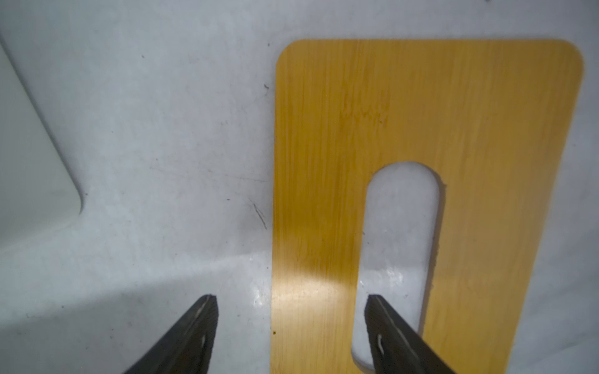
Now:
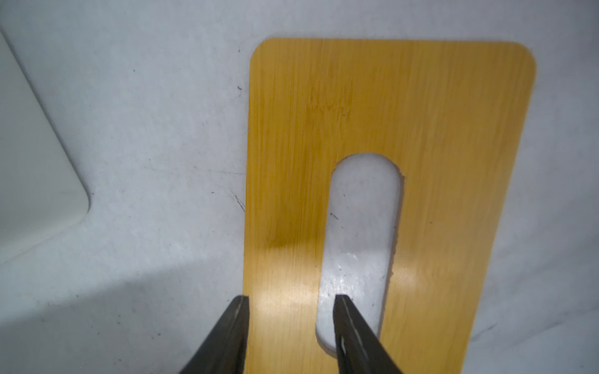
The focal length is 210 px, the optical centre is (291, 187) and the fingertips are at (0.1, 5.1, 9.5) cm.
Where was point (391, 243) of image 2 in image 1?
[429, 256]
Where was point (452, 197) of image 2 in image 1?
[495, 206]
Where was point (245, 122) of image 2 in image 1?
[271, 125]
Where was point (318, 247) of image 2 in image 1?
[353, 263]
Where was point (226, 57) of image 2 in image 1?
[253, 50]
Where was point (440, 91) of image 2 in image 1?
[483, 94]
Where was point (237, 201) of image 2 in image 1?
[256, 210]
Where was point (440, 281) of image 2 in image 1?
[482, 292]
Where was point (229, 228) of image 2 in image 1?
[245, 239]
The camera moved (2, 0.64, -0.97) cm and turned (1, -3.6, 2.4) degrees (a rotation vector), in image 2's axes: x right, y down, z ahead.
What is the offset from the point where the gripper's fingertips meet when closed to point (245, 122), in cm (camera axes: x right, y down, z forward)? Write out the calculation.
In image 1: (271, 125)
Lens distortion: small
Corrected for the turn = (271, 125) rotated by (-1, 3.6, -2.4) degrees = (282, 130)
Shift in x = 282 - 245 = 37 px
Pixels from centre = 282 - 291 = -9 px
Depth = (focal length * move right - pixels from centre * move ahead) / shift = (210 * 2 - (-9) * (-0.97)) / 37 = (420 - 8.73) / 37 = 411.27 / 37 = 11.1 cm
Right of the camera ~ -2.4 cm
Down from the camera ~ -3.2 cm
Offset = (right, down, depth) - fingertips = (-2.4, -3.2, 11.1) - (0.1, 5.1, 9.5) = (-2.5, -8.3, 1.6) cm
Between the fingers? no
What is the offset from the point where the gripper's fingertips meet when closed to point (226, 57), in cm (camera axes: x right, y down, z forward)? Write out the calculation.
In image 1: (253, 50)
Lens distortion: small
Corrected for the turn = (253, 50) rotated by (-1, 3.6, -2.4) degrees = (261, 58)
Shift in x = 261 - 226 = 35 px
Pixels from centre = 261 - 291 = -30 px
Depth = (focal length * move right - pixels from centre * move ahead) / shift = (210 * 2 - (-30) * (-0.97)) / 35 = (420 - 29.1) / 35 = 390.9 / 35 = 11.2 cm
Right of the camera ~ -3.5 cm
Down from the camera ~ -6.5 cm
Offset = (right, down, depth) - fingertips = (-3.5, -6.5, 11.2) - (0.1, 5.1, 9.5) = (-3.6, -11.6, 1.7) cm
Between the fingers? no
